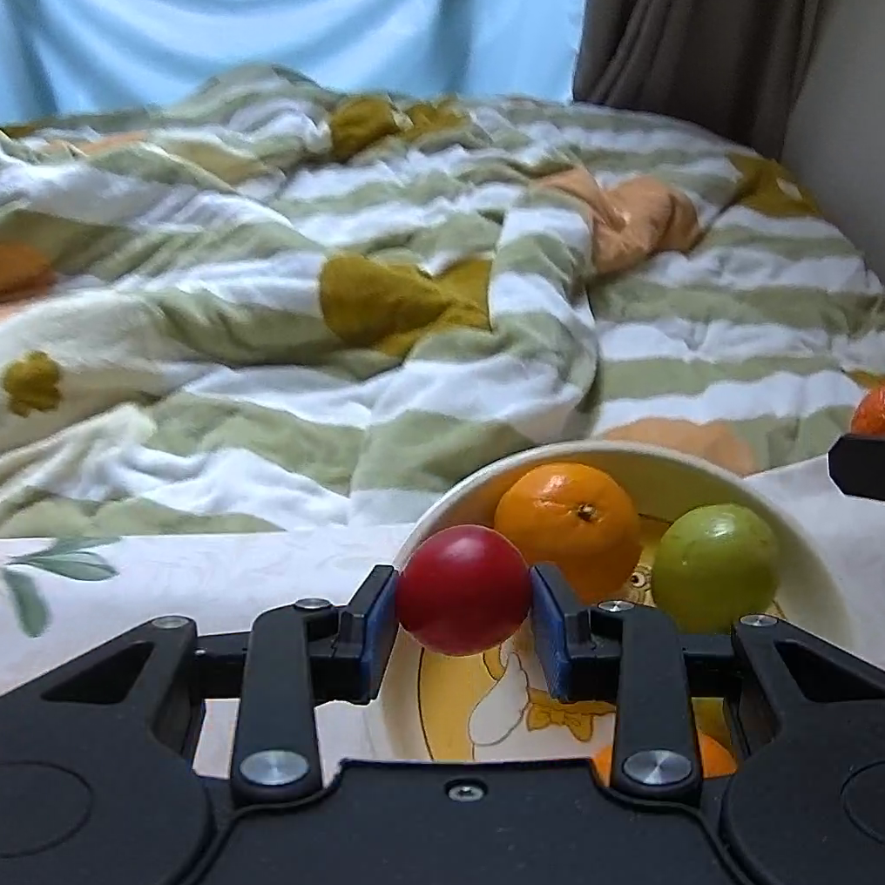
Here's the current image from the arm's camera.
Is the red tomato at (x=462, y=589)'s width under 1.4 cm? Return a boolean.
False
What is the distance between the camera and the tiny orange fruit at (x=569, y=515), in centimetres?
I'd say 22.7 cm.
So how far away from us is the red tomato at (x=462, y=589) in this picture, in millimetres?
Close to 136 mm.
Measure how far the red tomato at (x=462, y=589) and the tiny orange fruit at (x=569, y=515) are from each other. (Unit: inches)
3.9 in
